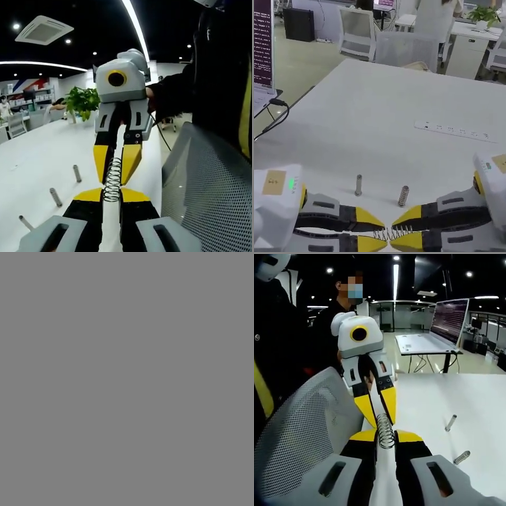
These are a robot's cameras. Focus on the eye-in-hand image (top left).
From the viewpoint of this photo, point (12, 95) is 321 cm away.
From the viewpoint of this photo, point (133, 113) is 18 cm away.
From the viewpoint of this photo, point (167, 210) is 21 cm away.
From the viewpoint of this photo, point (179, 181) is 25 cm away.
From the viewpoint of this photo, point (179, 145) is 33 cm away.
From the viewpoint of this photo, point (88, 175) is 34 cm away.
